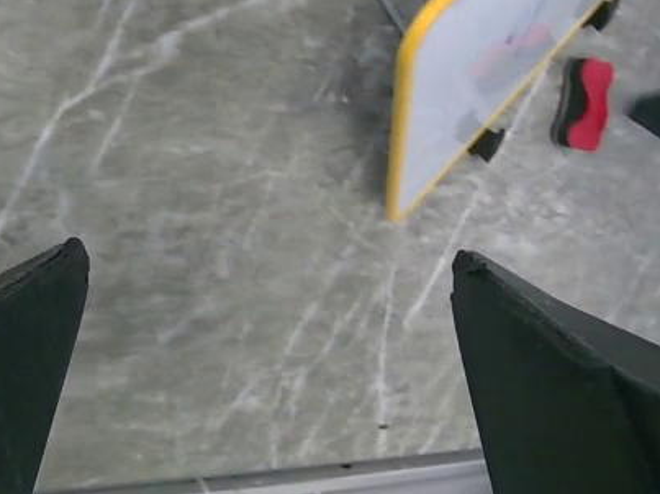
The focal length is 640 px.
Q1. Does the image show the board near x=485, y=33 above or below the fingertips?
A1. above

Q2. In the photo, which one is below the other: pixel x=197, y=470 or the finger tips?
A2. pixel x=197, y=470

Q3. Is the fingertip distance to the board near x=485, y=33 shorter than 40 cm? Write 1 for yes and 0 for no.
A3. 1

